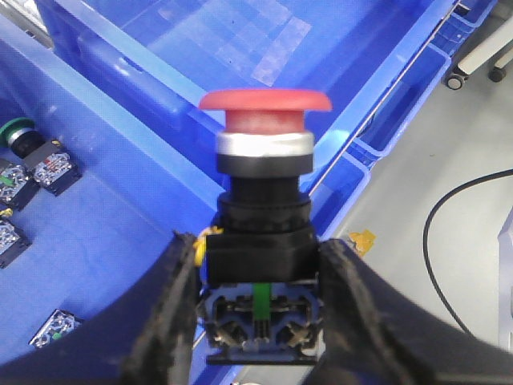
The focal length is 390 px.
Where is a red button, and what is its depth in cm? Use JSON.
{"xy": [264, 99], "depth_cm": 10.2}
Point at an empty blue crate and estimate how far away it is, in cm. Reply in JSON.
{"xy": [169, 33], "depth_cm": 50.6}
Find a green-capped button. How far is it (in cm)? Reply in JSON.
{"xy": [20, 132], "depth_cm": 38.2}
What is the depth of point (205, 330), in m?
0.12
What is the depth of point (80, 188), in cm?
40.0
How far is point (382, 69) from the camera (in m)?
0.36
